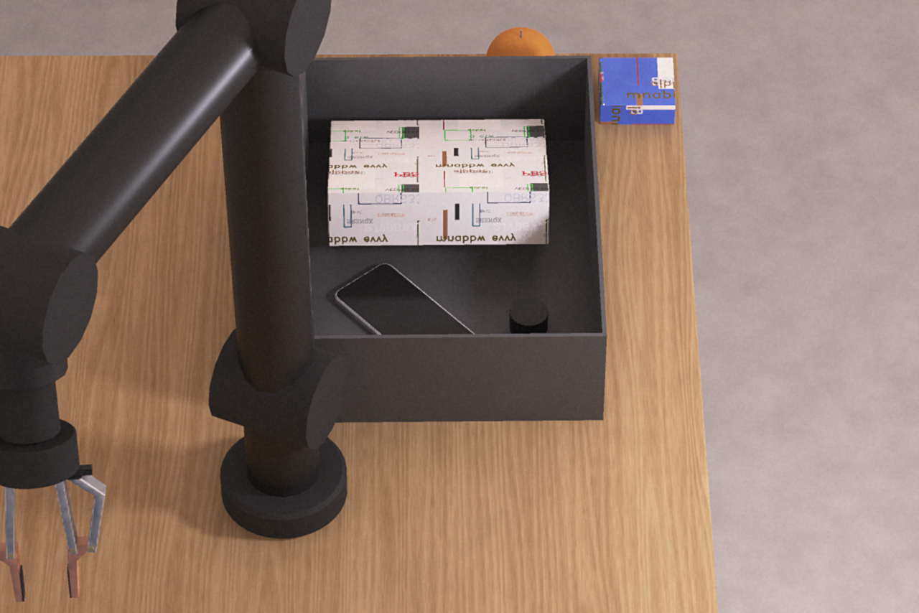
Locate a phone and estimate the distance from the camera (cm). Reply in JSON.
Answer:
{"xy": [395, 306], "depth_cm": 347.4}

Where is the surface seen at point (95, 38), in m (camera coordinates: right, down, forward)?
(-0.529, -0.390, 5.014)

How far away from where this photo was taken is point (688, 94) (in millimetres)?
4930

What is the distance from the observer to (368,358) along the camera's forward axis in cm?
331.4

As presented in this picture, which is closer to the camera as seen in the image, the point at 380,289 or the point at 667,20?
the point at 380,289

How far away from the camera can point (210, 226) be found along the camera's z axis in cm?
356.9

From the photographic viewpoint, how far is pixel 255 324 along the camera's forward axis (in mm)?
3099

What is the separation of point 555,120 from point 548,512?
515 millimetres

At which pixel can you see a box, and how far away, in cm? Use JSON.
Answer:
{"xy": [636, 91], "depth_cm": 366.8}

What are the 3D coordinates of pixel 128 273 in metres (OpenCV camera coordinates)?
(-0.338, -0.034, 3.522)

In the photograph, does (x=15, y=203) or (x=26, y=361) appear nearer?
(x=26, y=361)

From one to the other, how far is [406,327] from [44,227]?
798 mm

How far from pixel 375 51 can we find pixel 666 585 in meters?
1.89

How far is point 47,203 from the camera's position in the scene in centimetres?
272.0

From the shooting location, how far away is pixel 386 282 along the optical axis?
11.472ft

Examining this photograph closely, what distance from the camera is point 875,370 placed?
455.7 centimetres

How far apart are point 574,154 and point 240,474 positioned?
1.898 feet

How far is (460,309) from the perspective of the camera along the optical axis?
11.424 ft

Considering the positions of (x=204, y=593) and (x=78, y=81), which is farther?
(x=78, y=81)
